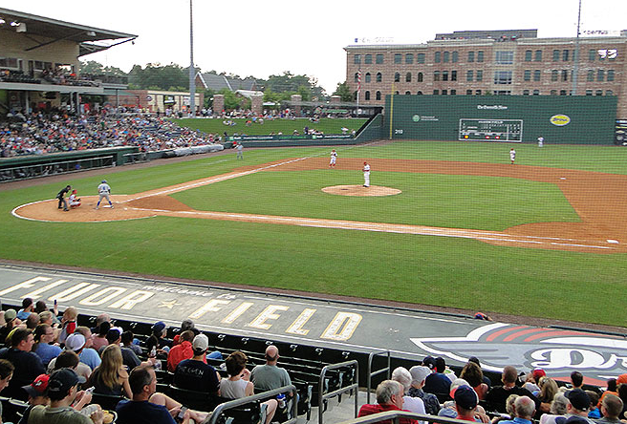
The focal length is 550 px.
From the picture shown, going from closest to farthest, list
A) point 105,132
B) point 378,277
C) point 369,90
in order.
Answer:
point 378,277
point 105,132
point 369,90

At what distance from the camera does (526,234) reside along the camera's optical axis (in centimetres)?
1981

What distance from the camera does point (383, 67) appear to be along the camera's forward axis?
73980 millimetres

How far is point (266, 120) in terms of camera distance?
6898 centimetres

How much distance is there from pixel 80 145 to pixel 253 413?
38260 millimetres

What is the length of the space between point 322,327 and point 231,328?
1.89 meters

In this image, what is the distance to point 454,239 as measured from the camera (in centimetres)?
1896

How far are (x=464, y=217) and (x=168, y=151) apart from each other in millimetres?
31052

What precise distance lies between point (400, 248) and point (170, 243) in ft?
24.8

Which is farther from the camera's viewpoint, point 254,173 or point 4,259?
point 254,173

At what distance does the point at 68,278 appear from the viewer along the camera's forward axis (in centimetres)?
1461

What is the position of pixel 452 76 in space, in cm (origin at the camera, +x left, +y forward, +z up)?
(-1773, 7088, 1725)

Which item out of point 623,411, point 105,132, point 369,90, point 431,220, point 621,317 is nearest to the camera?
point 623,411

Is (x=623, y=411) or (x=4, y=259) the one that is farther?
(x=4, y=259)

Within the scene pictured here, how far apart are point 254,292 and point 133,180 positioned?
22041 mm

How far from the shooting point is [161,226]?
20.5 m

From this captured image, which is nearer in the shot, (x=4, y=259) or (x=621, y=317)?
(x=621, y=317)

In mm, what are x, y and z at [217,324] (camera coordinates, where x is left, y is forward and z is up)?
(2041, 11643, -2385)

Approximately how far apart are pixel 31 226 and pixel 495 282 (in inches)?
645

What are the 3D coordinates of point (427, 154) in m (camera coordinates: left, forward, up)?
(-10.35, 50.31, 5.24)

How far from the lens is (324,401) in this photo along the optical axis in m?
7.15

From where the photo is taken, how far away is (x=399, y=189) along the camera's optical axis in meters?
30.1

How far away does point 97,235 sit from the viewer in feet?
63.2
